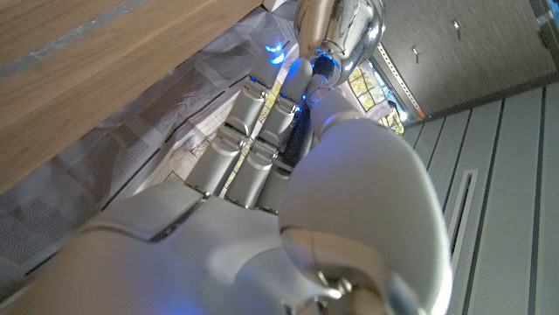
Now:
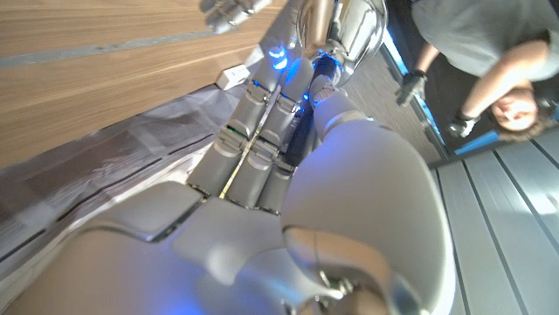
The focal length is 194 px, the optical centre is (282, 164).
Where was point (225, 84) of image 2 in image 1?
[272, 4]
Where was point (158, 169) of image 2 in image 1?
[223, 100]
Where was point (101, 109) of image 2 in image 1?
[173, 49]
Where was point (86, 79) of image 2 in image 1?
[159, 20]
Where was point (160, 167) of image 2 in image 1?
[224, 99]
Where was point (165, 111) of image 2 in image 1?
[220, 44]
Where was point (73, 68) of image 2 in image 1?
[150, 11]
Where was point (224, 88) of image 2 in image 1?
[271, 10]
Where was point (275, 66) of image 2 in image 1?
moved
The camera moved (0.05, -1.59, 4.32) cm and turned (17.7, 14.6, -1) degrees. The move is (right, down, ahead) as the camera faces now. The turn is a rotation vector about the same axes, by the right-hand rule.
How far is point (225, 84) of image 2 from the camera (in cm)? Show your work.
Same point in image 1: (272, 4)
Lens distortion: small, but non-square pixels can throw off triangulation
Depth ≈ 80.9 cm
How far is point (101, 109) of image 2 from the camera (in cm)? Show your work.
Same point in image 1: (173, 49)
Lens distortion: small, but non-square pixels can throw off triangulation
Depth ≈ 45.6 cm
